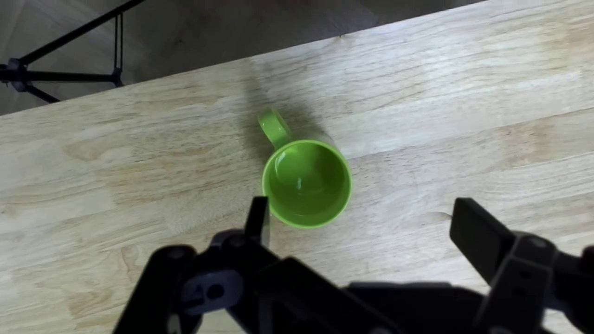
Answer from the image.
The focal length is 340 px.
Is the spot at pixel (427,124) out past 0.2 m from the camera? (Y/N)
Y
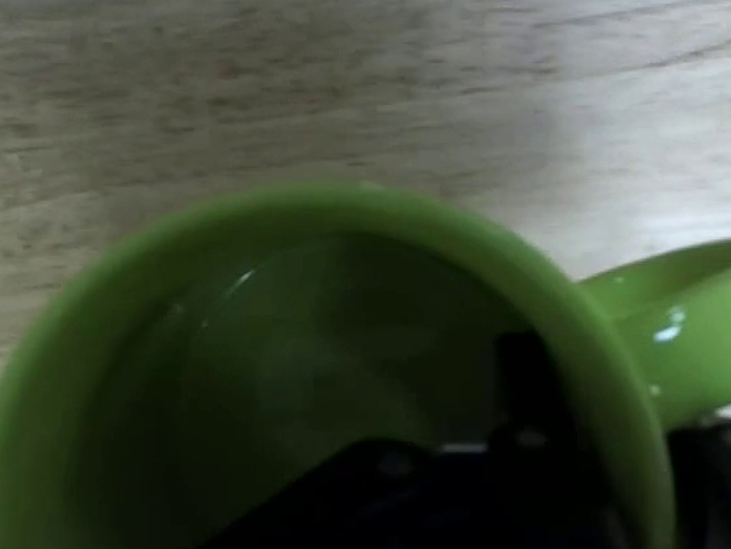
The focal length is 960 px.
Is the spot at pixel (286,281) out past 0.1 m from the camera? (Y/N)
Y
